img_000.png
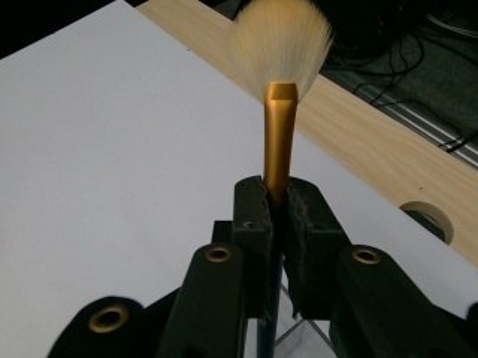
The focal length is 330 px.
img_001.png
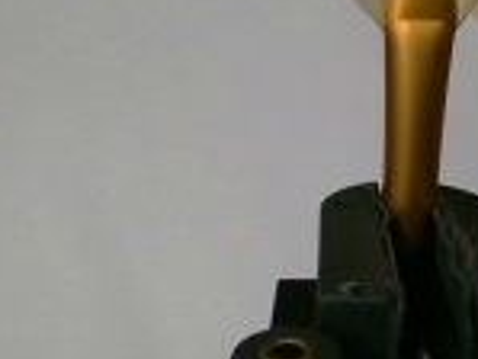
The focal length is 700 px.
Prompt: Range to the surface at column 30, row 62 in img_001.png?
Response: 17.4 inches.

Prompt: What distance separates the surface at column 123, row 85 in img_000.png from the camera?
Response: 16.4 inches.

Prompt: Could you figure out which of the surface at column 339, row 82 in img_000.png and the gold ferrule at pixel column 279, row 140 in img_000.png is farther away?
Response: The surface at column 339, row 82 in img_000.png.

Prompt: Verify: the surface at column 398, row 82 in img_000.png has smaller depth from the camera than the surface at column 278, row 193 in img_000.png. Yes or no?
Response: No.

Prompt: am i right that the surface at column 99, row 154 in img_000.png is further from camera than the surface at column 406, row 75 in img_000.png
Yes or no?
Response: No.

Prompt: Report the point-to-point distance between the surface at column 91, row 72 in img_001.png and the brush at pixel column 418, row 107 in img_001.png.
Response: 14.1 inches.

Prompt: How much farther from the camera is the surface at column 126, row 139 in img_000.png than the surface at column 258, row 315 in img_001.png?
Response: 1.9 inches.

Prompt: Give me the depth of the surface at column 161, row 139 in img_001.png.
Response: 15.2 inches.

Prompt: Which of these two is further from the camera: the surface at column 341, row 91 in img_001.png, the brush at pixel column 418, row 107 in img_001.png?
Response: The surface at column 341, row 91 in img_001.png.

